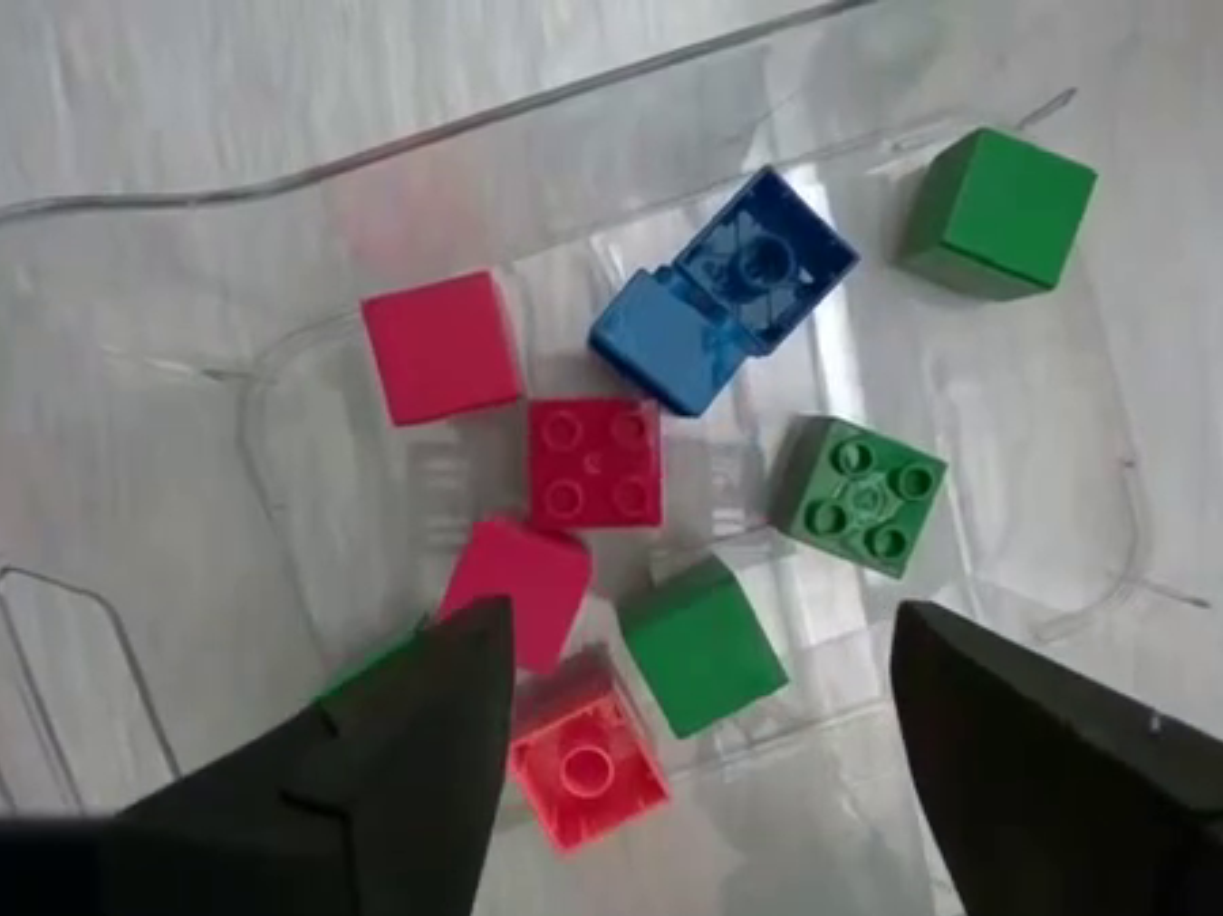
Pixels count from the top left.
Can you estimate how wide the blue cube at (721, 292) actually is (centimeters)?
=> 3.3 cm
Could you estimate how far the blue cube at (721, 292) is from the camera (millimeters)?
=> 207 mm
